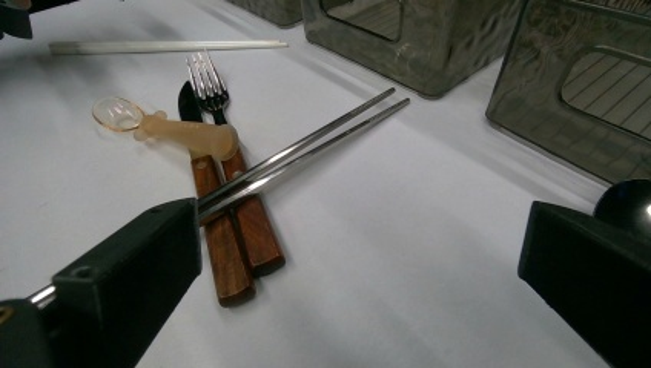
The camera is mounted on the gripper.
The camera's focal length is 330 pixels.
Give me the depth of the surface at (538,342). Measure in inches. 4.9 inches
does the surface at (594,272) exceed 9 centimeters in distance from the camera no
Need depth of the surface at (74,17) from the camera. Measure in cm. 41.5 centimeters
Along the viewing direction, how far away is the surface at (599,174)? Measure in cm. 17.0 centimeters
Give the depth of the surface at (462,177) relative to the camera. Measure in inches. 7.2 inches
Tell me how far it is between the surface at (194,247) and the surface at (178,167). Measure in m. 0.140 meters
